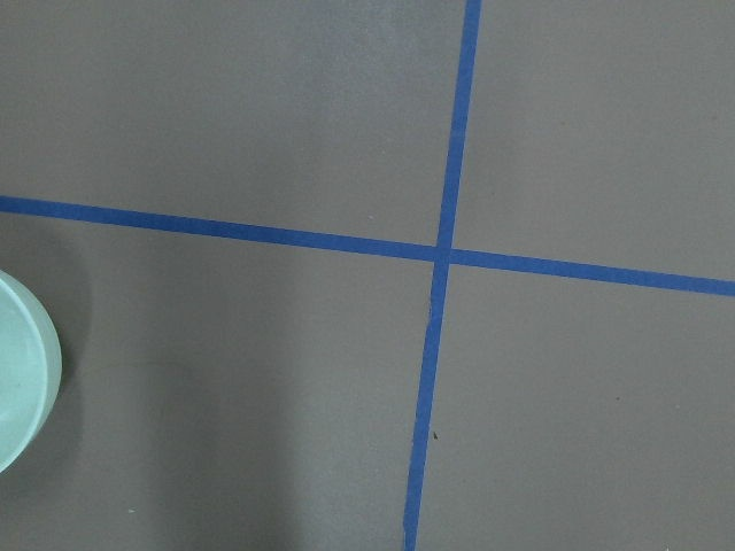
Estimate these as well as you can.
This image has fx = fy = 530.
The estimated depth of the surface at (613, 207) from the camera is 0.357 metres.
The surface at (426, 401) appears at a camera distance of 0.356 metres.
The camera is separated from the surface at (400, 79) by 0.346 metres.
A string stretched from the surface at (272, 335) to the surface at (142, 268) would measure 0.094 metres.
